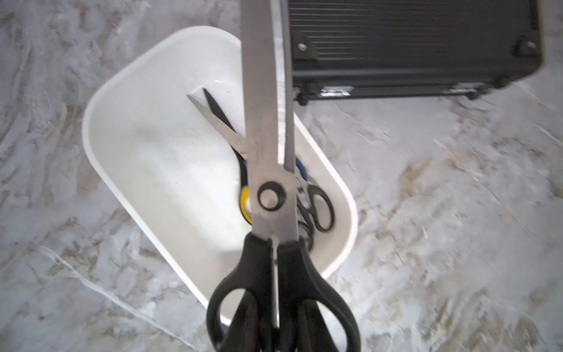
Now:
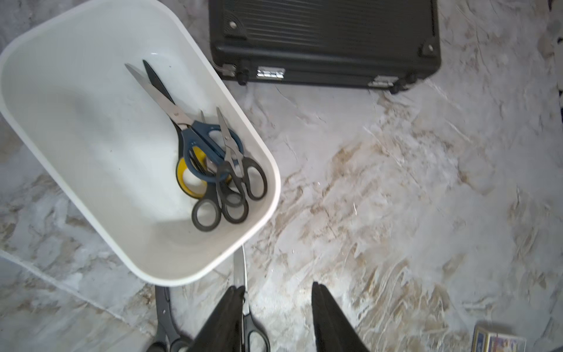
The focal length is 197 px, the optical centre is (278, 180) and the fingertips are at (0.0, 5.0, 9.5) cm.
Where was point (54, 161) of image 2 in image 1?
[128, 197]
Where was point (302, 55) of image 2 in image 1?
[375, 71]
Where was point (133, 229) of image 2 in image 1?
[200, 259]
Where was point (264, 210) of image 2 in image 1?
[337, 246]
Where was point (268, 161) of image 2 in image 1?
[339, 189]
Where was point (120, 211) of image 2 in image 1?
[189, 245]
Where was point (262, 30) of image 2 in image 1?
[332, 48]
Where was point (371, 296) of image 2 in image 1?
[444, 328]
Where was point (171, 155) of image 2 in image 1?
[233, 183]
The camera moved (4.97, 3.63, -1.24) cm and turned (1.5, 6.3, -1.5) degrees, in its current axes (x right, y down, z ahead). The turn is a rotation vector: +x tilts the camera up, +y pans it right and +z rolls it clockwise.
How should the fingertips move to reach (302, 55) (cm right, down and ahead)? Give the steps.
In image 1: (375, 71)
Lens distortion: small
With the camera's turn undone = (375, 71) rotated by (-1.5, -6.3, 1.5) degrees = (351, 85)
Parallax in x = 351 - 302 = 49 px
Pixels from centre = 351 - 278 = 73 px
Depth = (focal length * move right - pixels from centre * move ahead) / parallax = (197 * 4.97 - 73 * (-1.24)) / 49 = (979.09 - (-90.52)) / 49 = 1069.61 / 49 = 21.8 cm
Right of the camera ~ 2.6 cm
Down from the camera ~ -13.0 cm
Offset = (right, down, depth) - fingertips = (2.6, -13.0, 21.8) - (0.0, 5.0, 9.5) = (2.6, -18.0, 12.3) cm
Between the fingers? no
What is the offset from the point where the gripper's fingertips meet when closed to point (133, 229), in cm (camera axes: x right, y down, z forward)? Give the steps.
In image 1: (200, 259)
Lens distortion: small
With the camera's turn undone = (200, 259) rotated by (-1.5, -6.3, 1.5) degrees = (170, 267)
Parallax in y = 267 - 229 = 38 px
Pixels from centre = 267 - 180 = 87 px
Depth = (focal length * move down - pixels from centre * move ahead) / parallax = (197 * 3.63 - 87 * (-1.24)) / 38 = (715.11 - (-107.88)) / 38 = 822.99 / 38 = 21.7 cm
Right of the camera ~ -16.0 cm
Down from the camera ~ 5.0 cm
Offset = (right, down, depth) - fingertips = (-16.0, 5.0, 21.7) - (0.0, 5.0, 9.5) = (-16.0, 0.0, 12.2) cm
Between the fingers? no
